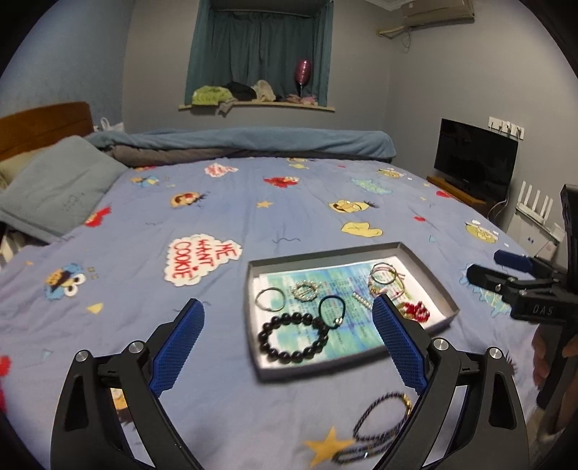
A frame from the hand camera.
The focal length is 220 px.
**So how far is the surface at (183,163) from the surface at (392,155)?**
Just about 1186 millimetres.

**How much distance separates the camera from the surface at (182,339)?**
Close to 82 millimetres.

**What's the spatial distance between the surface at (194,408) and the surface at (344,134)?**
1365 millimetres or so.

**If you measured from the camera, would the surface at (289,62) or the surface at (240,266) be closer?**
The surface at (240,266), it seems.

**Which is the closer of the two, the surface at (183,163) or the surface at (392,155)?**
The surface at (183,163) is closer.

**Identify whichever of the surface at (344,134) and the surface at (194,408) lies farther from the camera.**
The surface at (344,134) is the farther one.

